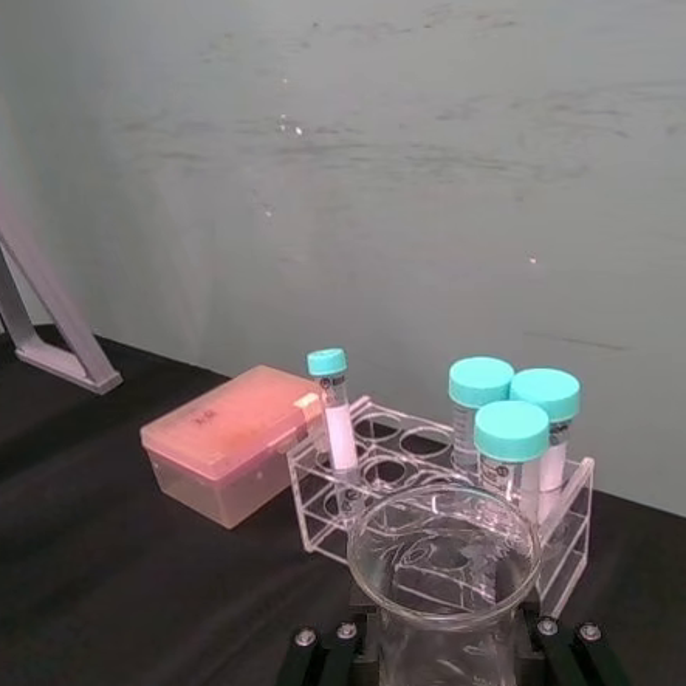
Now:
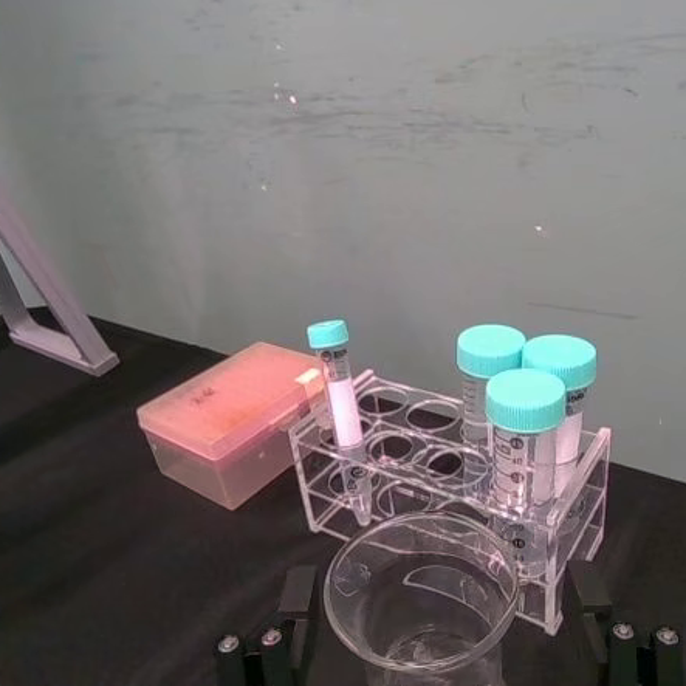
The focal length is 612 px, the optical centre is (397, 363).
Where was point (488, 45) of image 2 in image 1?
[487, 86]
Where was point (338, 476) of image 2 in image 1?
[333, 498]
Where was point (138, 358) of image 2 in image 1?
[141, 378]
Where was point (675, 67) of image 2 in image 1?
[664, 113]
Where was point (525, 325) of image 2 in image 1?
[515, 358]
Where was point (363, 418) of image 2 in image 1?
[358, 443]
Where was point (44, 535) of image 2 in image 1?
[45, 548]
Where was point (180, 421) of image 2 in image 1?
[182, 441]
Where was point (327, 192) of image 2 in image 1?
[329, 220]
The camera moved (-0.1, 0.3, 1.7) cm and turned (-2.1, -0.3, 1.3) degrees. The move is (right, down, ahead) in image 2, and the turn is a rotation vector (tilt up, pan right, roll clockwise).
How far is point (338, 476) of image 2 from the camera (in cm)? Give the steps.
Same point in image 1: (333, 498)
Lens distortion: small
Without the rotation = (333, 498) rotated by (2.1, 0.3, -1.3) degrees = (339, 476)
Shift in x = 339 - 338 = 1 px, too small to triangulate
Estimated depth ≈ 36.9 cm
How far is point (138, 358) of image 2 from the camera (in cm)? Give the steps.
Same point in image 1: (141, 378)
Lens distortion: small
Without the rotation = (141, 378) rotated by (2.1, 0.3, -1.3) degrees = (145, 361)
Shift in x = 145 - 138 = 7 px, too small to triangulate
Estimated depth ≈ 59.7 cm
